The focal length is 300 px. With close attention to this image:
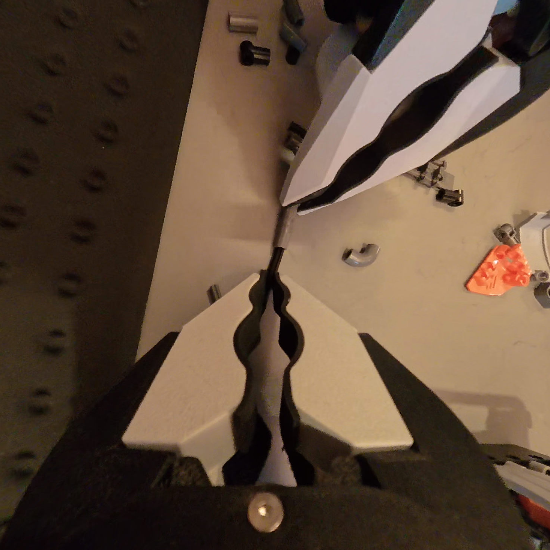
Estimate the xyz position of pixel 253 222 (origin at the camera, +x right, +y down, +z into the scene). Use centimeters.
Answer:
(-1.2, -2.6, 16.1)

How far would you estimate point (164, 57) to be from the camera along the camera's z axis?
0.147 metres

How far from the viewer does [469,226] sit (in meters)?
0.201

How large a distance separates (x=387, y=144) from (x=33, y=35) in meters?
0.151

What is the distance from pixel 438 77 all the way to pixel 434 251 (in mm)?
100

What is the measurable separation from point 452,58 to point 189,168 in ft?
0.377

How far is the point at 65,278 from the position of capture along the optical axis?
0.374 feet

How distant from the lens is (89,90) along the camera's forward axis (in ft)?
0.429

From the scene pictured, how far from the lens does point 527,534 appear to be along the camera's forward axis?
0.048 meters

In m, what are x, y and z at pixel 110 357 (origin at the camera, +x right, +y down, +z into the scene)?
(-0.066, 0.034, 0.117)

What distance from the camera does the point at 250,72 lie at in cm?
17.8

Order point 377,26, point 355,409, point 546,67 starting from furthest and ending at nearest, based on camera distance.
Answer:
point 546,67 > point 377,26 > point 355,409

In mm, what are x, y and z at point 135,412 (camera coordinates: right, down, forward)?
(-32, 32, 66)

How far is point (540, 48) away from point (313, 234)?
0.357ft

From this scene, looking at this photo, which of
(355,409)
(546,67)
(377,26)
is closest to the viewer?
(355,409)

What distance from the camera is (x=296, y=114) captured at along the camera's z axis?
18.1 centimetres

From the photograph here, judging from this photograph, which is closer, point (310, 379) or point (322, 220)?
point (310, 379)

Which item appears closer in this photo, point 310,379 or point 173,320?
point 310,379

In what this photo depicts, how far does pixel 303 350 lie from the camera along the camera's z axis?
8.6 centimetres

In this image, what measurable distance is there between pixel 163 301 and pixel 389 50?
0.127 metres

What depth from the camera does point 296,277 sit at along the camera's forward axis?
6.36 inches

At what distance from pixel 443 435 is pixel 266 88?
0.184m

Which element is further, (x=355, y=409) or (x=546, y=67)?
(x=546, y=67)
